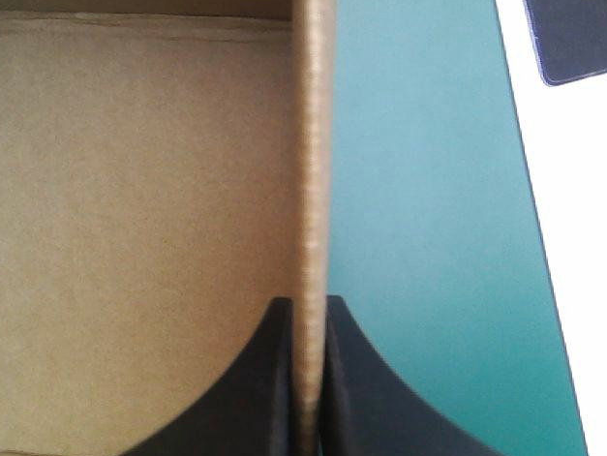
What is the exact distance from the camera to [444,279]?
26.8 centimetres

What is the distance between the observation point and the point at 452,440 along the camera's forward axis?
65mm

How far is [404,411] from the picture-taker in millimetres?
73

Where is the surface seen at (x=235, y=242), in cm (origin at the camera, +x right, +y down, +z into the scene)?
(-2.4, 0.5, 17.0)

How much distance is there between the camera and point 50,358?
0.18 m

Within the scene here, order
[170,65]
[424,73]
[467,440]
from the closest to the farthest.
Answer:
[467,440]
[170,65]
[424,73]

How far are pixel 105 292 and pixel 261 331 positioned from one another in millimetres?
98

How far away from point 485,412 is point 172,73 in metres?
0.24

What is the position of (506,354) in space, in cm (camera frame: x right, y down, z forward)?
(11.2, 7.0, 27.1)

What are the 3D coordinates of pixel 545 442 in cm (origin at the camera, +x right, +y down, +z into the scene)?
(13.4, 11.9, 27.4)

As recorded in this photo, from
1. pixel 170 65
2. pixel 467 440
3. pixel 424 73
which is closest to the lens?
pixel 467 440

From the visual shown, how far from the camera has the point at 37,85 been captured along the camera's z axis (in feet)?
0.55

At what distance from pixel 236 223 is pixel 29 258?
0.08 m

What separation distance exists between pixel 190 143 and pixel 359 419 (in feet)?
0.40

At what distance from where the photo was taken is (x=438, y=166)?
26.7 centimetres

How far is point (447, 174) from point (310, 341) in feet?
0.66

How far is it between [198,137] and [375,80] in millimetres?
131

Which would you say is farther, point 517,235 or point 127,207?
point 517,235

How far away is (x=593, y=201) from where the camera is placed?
279 millimetres

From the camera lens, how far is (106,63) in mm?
165

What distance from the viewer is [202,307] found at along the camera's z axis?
0.570 feet

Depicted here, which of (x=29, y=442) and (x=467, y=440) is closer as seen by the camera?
(x=467, y=440)
